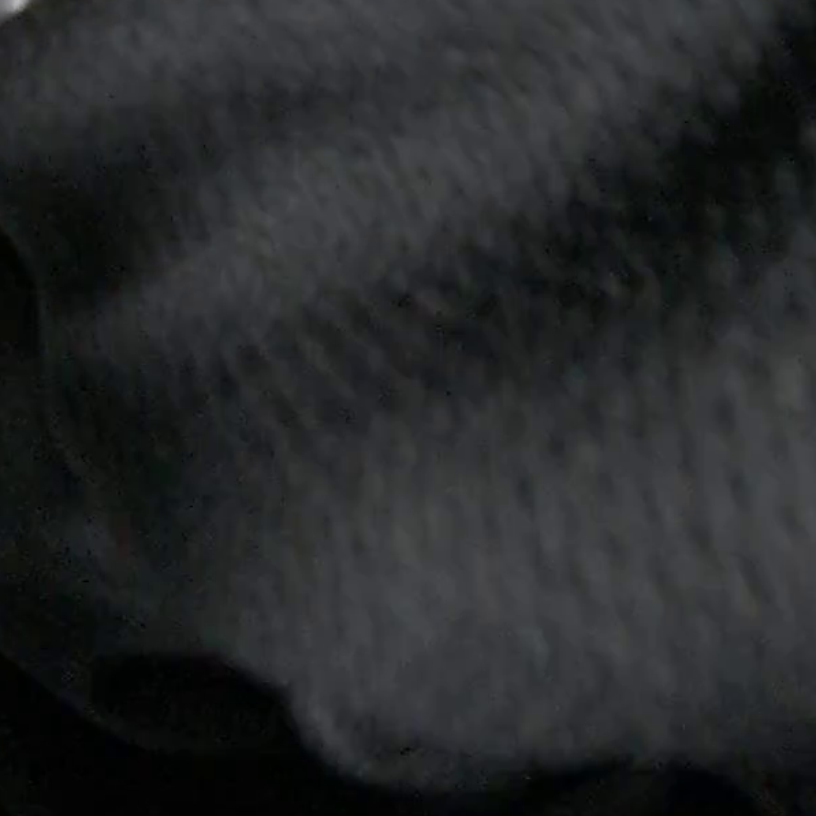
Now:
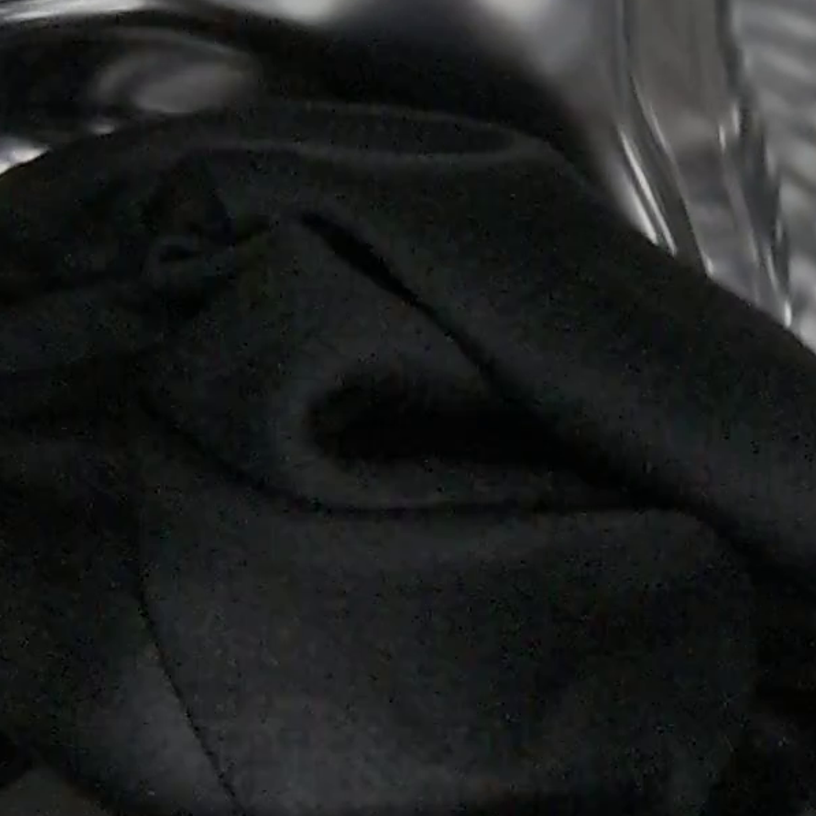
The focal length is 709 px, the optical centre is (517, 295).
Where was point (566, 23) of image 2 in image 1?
out of view
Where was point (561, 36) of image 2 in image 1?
out of view
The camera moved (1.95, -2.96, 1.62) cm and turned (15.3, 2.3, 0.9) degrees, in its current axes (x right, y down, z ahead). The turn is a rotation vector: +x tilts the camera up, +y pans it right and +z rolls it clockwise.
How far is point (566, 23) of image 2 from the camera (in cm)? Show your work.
Match in image 1: out of view, so can't triangulate
Depth ~ 15.0 cm
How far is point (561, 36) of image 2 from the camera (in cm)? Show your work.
Match in image 1: out of view, so can't triangulate
Depth ~ 15.1 cm
